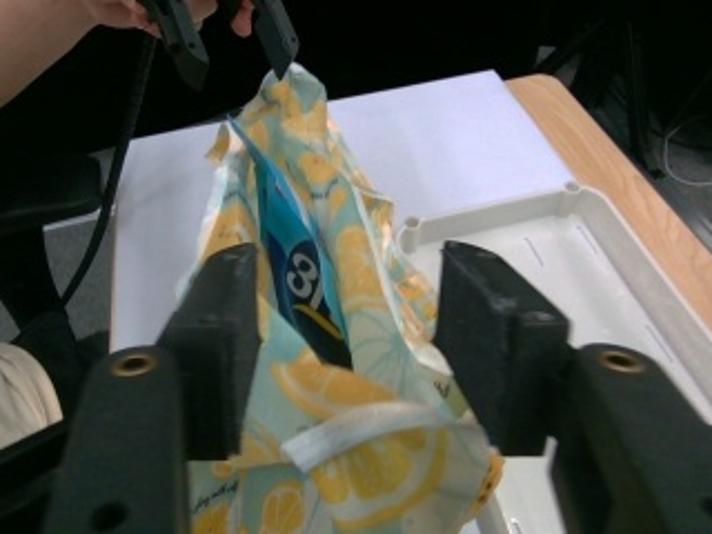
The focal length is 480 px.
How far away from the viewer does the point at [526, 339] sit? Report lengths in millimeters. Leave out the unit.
80
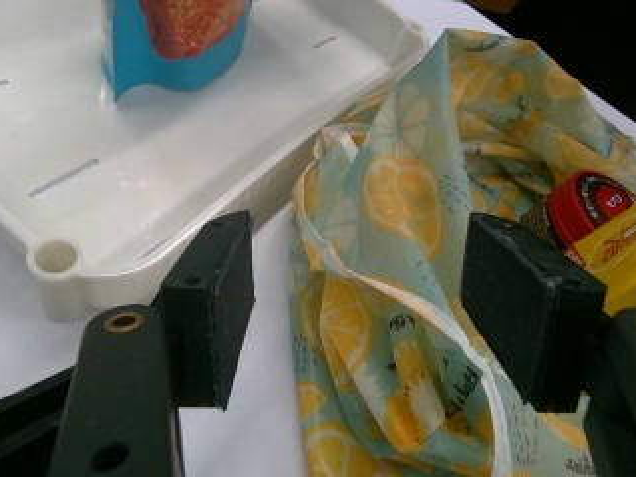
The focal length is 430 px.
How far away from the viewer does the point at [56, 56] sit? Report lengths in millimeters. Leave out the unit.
234
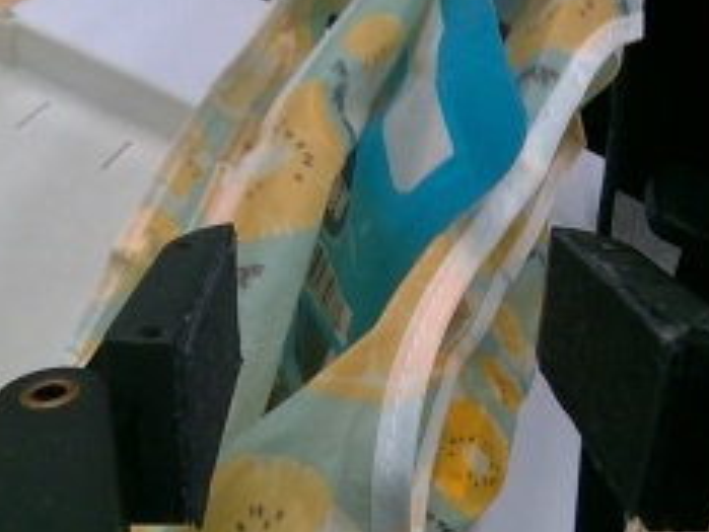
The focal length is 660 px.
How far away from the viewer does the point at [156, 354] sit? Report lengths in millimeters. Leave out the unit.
73
